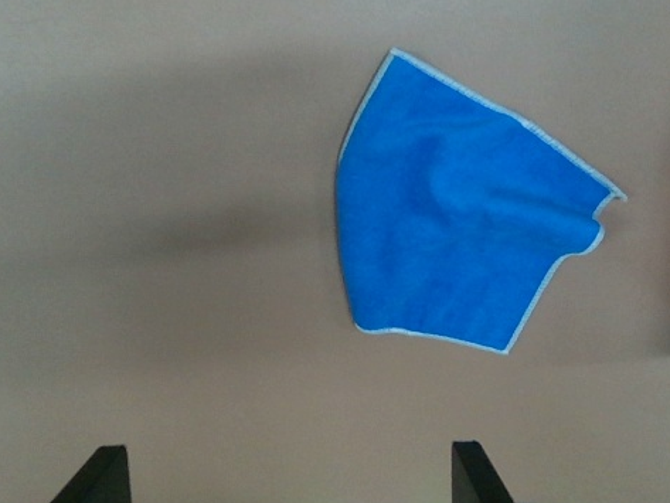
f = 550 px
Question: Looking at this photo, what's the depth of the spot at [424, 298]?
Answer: 507mm

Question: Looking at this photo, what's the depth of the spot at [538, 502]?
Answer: 615mm

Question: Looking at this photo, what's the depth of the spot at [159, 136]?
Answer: 454mm

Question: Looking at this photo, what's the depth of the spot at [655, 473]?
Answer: 593mm

